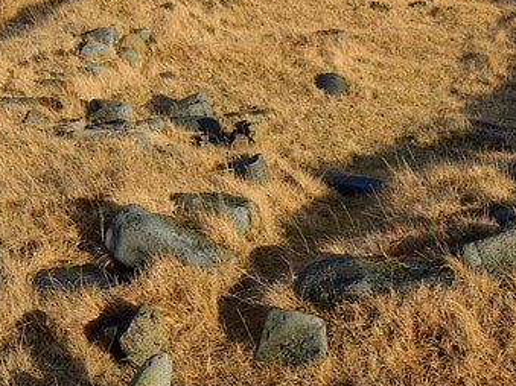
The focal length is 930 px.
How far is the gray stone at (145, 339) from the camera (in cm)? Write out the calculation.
Opposite edges: (141, 305), (141, 364)
Real span ~ 33.2 cm
Span in the image = 364 - 305 = 59 px
Distance from the camera = focal length * real span / span in the image = 930 * 33.2 / 59 = 523.3 cm
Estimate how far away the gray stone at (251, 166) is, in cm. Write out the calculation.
Opposite edges: (229, 167), (268, 167)
Real span ~ 33.4 cm
Span in the image = 268 - 229 = 39 px
Distance from the camera = focal length * real span / span in the image = 930 * 33.4 / 39 = 796.5 cm
